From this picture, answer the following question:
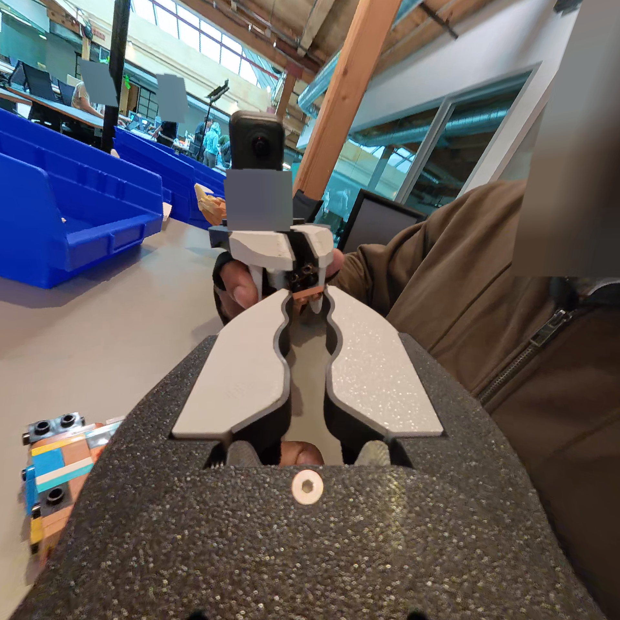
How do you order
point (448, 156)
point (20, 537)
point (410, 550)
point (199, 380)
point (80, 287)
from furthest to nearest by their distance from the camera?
1. point (448, 156)
2. point (80, 287)
3. point (20, 537)
4. point (199, 380)
5. point (410, 550)

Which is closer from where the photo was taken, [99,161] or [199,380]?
[199,380]

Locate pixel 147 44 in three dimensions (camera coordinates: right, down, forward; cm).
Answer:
(-298.1, -488.5, 477.8)

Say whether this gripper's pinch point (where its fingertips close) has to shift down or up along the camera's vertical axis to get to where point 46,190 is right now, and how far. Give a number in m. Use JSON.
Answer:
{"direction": "up", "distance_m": 0.077}

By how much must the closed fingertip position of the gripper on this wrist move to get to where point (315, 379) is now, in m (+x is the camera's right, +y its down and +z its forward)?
(0.007, 0.084, 0.135)

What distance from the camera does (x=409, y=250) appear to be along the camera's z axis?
400 millimetres

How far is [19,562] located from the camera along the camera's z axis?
100 mm

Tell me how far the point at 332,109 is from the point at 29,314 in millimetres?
1771

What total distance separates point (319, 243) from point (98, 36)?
748.9cm

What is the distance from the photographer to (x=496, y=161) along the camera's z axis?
1972 millimetres

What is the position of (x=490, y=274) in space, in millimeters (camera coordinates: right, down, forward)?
(192, -37, 277)

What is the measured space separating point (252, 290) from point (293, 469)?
0.118m

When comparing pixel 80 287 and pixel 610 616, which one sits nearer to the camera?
pixel 610 616

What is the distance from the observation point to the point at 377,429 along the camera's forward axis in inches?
2.52

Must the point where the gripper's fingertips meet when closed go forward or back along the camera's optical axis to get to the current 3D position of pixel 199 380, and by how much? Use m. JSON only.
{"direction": "back", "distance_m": 0.067}

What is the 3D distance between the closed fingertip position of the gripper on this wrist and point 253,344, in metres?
0.061

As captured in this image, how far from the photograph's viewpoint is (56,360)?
17.8cm

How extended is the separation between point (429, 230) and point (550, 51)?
2669mm

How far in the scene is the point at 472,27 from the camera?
2616mm

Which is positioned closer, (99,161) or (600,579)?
(600,579)

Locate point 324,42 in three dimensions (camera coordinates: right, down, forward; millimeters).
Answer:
(252, -4586, 4453)

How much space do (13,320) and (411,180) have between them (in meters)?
3.452

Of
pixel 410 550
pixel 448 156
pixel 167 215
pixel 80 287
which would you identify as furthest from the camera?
pixel 448 156

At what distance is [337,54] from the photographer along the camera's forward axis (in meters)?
3.450

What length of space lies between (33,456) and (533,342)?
31.5 centimetres

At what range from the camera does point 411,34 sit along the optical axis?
3435 millimetres

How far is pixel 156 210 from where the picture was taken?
0.382 meters
